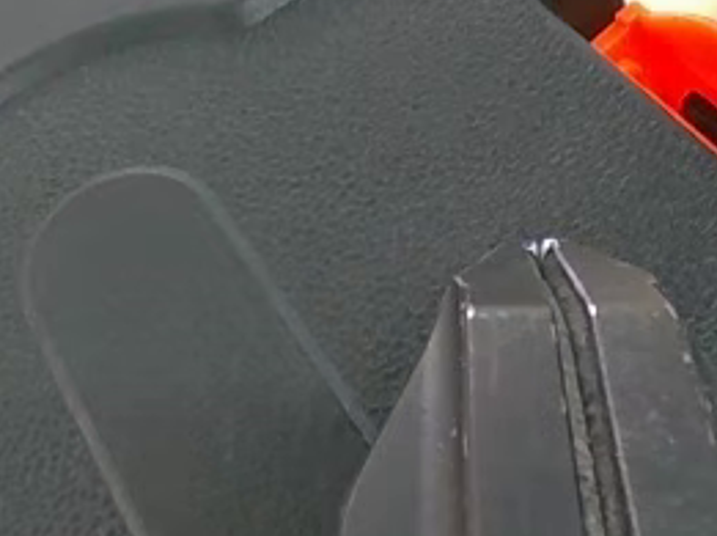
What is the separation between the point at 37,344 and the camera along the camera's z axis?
13.1 cm

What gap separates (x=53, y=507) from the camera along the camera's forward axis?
4.69 inches

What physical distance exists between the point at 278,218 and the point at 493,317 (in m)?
0.06

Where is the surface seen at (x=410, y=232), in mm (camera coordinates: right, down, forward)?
(6, -4, 125)

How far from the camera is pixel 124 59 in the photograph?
15.4 cm

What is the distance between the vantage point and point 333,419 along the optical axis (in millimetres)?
114

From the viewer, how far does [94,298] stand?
0.433 ft

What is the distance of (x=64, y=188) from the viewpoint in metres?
0.14

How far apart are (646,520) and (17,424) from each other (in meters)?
0.09

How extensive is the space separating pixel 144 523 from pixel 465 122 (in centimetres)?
5.9

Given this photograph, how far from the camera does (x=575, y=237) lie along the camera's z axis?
118 mm

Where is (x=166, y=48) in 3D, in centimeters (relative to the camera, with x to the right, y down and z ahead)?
(-2.6, -3.1, 15.2)

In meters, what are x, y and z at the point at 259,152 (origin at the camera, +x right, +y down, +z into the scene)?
(-0.012, -0.015, 0.137)

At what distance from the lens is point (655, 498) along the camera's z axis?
61mm

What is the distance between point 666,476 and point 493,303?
0.064 feet

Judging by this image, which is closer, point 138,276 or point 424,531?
point 424,531

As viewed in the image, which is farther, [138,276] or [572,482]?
[138,276]

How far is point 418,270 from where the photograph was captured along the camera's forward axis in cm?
12.1

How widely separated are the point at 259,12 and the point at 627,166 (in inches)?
2.28

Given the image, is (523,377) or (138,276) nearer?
(523,377)

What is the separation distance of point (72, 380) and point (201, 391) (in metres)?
0.02
